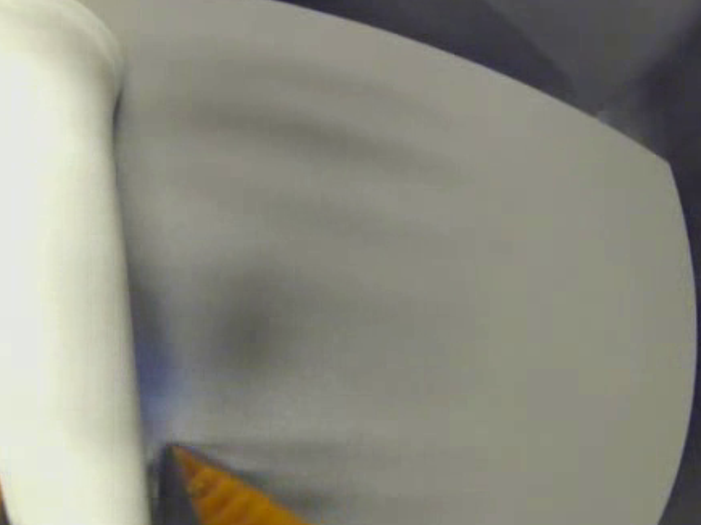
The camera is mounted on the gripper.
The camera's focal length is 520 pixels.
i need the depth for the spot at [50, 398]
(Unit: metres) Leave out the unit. 0.103
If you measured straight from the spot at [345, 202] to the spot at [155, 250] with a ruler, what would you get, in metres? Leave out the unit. 0.076
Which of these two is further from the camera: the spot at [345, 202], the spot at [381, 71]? spot at [381, 71]
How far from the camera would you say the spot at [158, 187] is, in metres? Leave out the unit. 0.170
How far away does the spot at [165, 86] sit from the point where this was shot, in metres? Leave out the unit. 0.183
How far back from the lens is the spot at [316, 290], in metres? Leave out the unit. 0.183
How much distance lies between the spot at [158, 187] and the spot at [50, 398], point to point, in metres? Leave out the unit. 0.096
